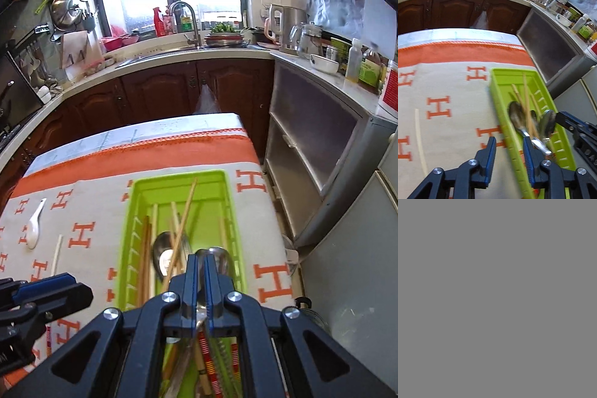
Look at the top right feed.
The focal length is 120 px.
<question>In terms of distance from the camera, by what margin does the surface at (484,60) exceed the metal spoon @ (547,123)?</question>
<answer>10 cm</answer>
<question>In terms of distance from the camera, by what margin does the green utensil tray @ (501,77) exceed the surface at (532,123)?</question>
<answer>3 cm</answer>
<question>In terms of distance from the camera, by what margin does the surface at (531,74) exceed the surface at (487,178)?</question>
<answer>21 cm</answer>
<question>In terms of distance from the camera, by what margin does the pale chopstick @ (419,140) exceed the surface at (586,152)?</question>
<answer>8 cm</answer>
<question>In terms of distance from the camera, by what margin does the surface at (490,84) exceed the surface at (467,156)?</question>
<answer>7 cm</answer>
